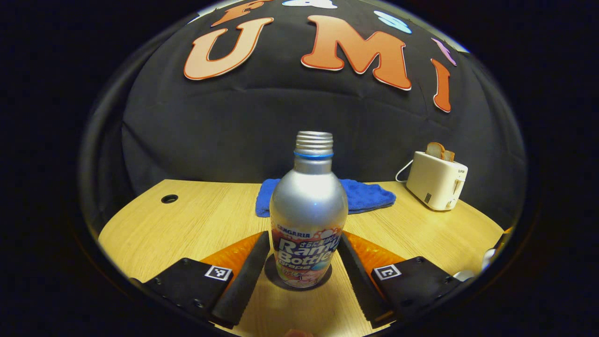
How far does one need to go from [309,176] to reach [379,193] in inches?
13.21

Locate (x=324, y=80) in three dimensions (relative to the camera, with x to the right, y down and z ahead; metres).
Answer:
(0.064, -0.267, 0.317)

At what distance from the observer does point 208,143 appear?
367 millimetres

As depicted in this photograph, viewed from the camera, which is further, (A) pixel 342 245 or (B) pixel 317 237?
(A) pixel 342 245

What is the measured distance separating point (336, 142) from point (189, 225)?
42.3cm

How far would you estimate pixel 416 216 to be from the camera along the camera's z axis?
284mm

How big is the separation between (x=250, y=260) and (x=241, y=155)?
1.153 ft

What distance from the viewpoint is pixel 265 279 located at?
14.4 centimetres

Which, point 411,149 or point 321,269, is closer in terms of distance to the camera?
point 321,269

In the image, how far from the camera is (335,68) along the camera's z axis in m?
0.299

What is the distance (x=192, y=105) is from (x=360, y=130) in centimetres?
49.6

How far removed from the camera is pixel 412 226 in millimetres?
247

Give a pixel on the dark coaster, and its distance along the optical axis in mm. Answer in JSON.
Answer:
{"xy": [276, 280], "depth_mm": 135}

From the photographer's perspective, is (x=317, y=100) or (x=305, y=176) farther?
(x=317, y=100)

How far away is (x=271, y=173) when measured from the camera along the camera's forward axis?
42.5 cm

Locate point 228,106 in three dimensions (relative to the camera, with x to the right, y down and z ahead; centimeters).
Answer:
(-18.8, -19.7, 33.1)

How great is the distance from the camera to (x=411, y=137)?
0.401 m

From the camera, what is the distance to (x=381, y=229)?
0.252 m
